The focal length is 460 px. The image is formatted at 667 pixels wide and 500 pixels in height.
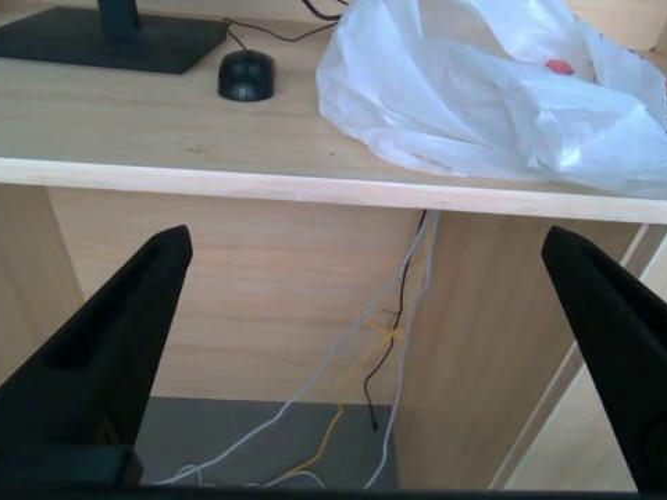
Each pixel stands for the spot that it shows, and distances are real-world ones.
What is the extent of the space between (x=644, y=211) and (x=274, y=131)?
277mm

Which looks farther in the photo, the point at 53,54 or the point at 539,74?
the point at 53,54

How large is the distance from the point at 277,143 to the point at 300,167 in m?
0.039

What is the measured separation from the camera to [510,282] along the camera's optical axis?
0.543m

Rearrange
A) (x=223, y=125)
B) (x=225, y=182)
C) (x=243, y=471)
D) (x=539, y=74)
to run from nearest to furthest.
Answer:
(x=539, y=74) < (x=225, y=182) < (x=223, y=125) < (x=243, y=471)

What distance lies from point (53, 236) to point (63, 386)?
0.893m

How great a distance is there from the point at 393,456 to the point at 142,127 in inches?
38.21

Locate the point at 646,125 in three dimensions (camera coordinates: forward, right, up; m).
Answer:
(0.223, 0.155, 0.062)

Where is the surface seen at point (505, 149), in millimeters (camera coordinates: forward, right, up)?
(283, 106, 63)

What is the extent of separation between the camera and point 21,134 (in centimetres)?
32.7

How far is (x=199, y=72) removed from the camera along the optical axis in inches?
17.71

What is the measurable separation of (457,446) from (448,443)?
5.0 cm

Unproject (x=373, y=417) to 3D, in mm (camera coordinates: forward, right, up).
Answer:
(1118, 94, -417)

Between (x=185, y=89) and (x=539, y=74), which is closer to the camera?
(x=539, y=74)

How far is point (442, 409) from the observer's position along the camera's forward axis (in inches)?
30.05

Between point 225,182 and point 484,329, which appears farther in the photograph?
point 484,329

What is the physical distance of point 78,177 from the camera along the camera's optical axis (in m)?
0.306

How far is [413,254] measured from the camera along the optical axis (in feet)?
2.774

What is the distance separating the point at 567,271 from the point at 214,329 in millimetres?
973

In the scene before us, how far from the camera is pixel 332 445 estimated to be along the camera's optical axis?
1079 mm

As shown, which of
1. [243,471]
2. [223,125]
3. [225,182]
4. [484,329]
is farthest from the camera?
[243,471]

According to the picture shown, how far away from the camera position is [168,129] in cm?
34.7

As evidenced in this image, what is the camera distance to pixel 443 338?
76.8 centimetres
